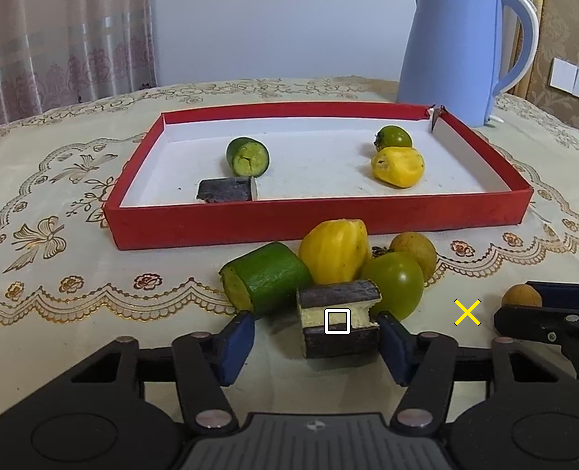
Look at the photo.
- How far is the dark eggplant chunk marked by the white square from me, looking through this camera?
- Roughly 5.3 inches from the viewpoint.
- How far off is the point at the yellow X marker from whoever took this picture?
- 7.0 inches, roughly.
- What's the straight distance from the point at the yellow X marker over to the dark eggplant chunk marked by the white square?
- About 3.8 inches apart.
